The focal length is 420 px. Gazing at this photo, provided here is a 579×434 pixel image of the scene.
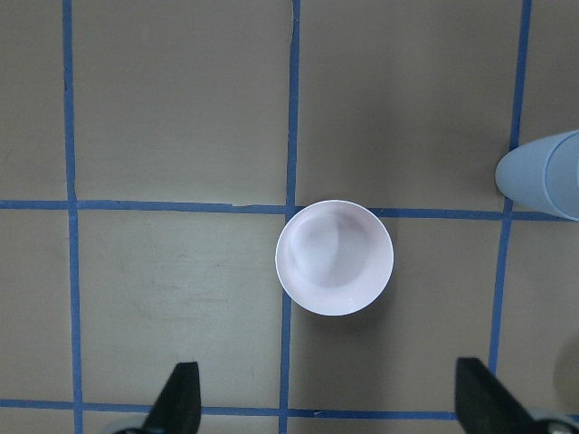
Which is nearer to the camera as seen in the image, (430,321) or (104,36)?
(104,36)

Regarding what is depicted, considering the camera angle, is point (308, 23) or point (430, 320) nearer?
point (308, 23)

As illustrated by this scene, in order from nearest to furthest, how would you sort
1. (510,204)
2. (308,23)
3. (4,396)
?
(308,23), (510,204), (4,396)

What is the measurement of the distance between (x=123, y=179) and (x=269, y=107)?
17.7 centimetres

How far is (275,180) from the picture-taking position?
0.461m

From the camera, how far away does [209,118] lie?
451mm

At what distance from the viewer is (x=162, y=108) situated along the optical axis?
1.474 feet

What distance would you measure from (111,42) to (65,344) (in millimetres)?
341

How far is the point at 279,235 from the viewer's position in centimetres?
46.8

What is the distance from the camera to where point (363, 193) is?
46.3 cm

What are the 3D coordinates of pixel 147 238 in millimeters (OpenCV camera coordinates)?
(-165, 25, 469)

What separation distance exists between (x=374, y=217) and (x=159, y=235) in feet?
0.771

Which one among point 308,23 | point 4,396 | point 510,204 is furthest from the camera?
point 4,396

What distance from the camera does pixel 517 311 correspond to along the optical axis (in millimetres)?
482

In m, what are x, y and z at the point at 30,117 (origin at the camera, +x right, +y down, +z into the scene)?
(-0.285, -0.106, 0.451)

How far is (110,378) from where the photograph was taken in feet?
1.616

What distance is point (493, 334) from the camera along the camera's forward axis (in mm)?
485

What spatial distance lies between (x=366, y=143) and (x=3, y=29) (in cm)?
39.8

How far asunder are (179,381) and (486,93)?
0.438 meters

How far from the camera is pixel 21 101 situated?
448mm

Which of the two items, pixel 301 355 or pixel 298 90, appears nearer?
pixel 298 90

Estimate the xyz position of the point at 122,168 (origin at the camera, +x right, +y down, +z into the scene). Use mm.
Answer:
(-189, -51, 459)

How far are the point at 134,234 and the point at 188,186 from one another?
0.081 metres
